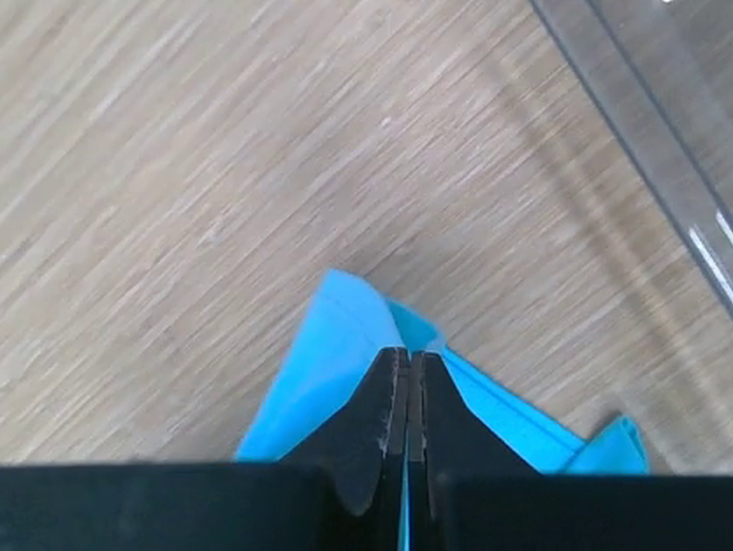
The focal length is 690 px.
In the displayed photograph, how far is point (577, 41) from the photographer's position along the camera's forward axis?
0.903 ft

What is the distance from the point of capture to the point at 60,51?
37.0 centimetres

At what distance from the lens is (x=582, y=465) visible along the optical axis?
0.275 metres

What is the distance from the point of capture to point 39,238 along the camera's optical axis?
378mm

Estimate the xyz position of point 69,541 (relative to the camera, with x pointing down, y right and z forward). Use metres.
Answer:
(0.013, -0.014, 0.034)

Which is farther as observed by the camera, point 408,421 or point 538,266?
point 538,266

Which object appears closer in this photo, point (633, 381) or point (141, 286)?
point (633, 381)

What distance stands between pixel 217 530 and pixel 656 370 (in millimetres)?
265

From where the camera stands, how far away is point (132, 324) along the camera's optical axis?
35.8 centimetres

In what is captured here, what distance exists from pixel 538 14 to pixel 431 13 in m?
0.047

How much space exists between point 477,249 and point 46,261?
0.760 feet

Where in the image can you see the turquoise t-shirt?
(315, 352)

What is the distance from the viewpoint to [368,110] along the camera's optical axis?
30.8 centimetres

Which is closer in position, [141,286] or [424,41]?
[424,41]

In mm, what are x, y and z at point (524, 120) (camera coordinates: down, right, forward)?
(-64, 66, 283)

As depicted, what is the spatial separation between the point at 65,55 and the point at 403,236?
0.207 metres

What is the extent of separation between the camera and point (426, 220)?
11.82 inches

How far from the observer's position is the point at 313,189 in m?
0.319
